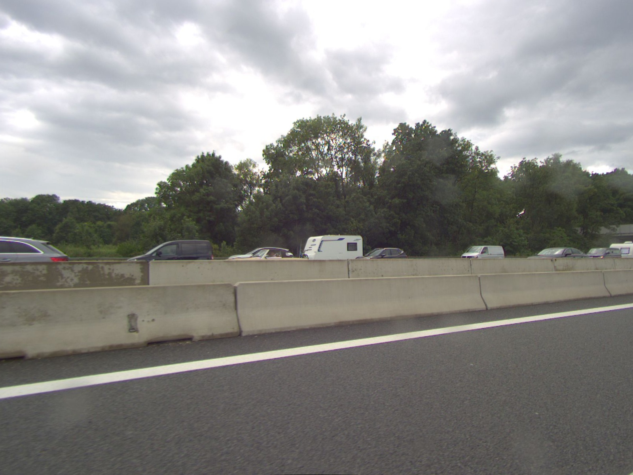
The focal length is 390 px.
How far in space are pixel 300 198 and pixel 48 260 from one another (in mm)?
39592

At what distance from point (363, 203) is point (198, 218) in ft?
71.9

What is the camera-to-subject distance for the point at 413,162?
177 feet

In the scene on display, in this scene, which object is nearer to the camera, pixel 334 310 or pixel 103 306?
pixel 103 306

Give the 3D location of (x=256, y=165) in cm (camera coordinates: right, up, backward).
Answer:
(-1073, 1232, -6952)

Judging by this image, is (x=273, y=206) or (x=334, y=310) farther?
(x=273, y=206)

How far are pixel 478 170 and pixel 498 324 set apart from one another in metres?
65.0

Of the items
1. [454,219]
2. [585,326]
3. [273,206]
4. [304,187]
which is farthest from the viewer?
[454,219]

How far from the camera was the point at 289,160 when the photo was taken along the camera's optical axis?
5580 centimetres

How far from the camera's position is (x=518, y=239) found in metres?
66.7

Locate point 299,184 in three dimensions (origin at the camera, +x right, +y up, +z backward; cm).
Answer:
(-217, 642, -4887)

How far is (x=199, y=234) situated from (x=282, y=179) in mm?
12667

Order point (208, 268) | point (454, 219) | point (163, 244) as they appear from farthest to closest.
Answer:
point (454, 219)
point (163, 244)
point (208, 268)

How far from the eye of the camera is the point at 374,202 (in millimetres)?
56219

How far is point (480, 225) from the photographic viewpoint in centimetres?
7743

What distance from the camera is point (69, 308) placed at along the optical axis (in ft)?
16.8

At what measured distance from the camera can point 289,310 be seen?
6.64 meters

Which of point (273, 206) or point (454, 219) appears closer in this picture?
point (273, 206)

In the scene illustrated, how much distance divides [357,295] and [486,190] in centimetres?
6426

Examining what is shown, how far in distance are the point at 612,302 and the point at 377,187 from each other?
158 feet

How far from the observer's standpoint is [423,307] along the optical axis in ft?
26.7

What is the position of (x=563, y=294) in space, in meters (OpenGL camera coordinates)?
(6.90, -1.54, -10.87)

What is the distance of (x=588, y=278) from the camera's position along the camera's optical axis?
11.9 metres
